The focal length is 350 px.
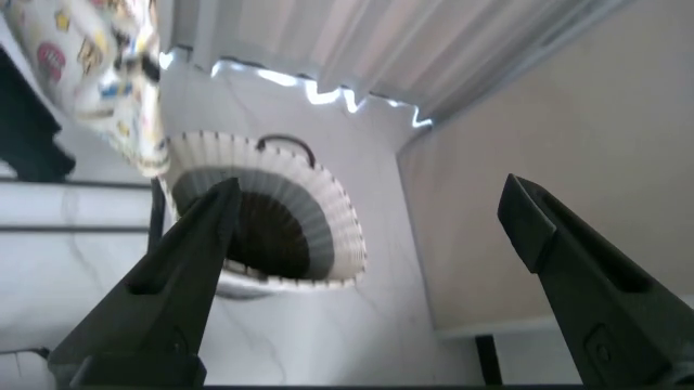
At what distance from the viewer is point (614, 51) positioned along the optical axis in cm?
94.5

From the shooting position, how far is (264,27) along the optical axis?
126.1 cm

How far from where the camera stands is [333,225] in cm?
96.3

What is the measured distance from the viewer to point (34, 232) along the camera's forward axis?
93.7 cm

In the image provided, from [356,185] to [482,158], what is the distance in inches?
19.83

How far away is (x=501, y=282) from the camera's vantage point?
1.157 m

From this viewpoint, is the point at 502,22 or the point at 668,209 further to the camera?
the point at 502,22

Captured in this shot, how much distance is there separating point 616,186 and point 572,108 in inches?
10.36

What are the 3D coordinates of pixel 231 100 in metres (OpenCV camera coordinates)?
(-0.440, -0.372, 1.354)

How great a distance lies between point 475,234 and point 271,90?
98.8 cm

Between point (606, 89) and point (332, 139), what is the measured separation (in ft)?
3.131

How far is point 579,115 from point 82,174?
1486 millimetres

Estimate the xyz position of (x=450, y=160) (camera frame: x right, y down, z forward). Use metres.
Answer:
(0.420, -0.138, 1.381)

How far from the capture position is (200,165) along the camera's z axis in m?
0.882

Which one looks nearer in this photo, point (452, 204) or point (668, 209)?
point (668, 209)

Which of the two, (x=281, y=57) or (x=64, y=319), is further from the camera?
(x=281, y=57)

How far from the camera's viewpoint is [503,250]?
45.72 inches

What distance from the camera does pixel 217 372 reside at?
3.305 ft

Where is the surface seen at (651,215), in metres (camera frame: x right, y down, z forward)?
(0.765, 0.049, 0.856)

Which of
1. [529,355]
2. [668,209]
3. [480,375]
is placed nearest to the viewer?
[668,209]

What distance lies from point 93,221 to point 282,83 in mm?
868

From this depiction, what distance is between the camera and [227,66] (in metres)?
1.395

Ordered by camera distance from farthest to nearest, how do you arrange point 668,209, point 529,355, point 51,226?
point 529,355 > point 51,226 > point 668,209
